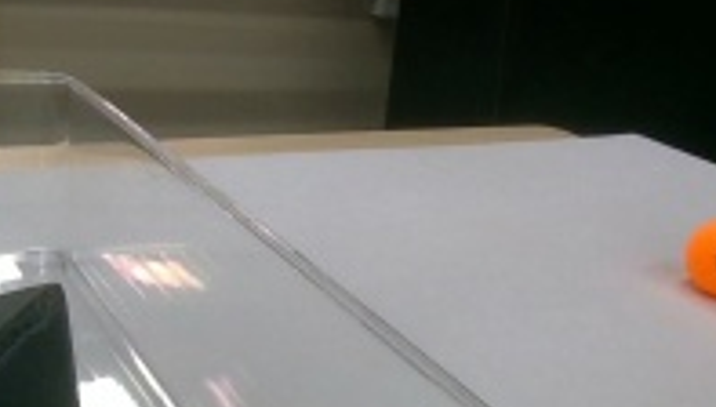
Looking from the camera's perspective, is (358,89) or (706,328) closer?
(706,328)

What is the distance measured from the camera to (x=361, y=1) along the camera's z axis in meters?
1.879

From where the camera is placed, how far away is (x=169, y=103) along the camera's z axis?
5.526ft

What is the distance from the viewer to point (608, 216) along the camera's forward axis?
50.1 cm

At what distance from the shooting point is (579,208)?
506mm

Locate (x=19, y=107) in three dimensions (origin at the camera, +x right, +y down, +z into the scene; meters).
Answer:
(-0.128, -0.036, 0.305)

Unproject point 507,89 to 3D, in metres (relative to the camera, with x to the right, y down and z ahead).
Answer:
(0.292, -0.221, 1.556)

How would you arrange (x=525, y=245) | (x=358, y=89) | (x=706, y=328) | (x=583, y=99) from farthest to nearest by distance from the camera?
(x=358, y=89) > (x=583, y=99) > (x=525, y=245) > (x=706, y=328)

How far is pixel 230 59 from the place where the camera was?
1.728 metres

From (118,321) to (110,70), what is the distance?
4.602ft

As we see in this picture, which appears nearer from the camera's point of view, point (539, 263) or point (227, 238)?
point (227, 238)

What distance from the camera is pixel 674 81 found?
1.188 metres

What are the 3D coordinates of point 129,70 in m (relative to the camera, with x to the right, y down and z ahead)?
(-0.457, -0.263, 1.614)

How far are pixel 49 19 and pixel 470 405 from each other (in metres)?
1.528

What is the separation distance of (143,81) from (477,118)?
0.685 metres

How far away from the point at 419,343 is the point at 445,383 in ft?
0.565

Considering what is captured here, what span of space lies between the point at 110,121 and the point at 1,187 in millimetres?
73

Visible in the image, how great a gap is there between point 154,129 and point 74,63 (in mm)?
211

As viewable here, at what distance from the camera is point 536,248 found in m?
0.429

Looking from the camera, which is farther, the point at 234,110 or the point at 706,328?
the point at 234,110

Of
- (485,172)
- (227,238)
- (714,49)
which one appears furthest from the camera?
(714,49)

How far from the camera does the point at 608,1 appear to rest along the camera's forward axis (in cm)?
130.6

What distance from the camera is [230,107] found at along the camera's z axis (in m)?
1.765
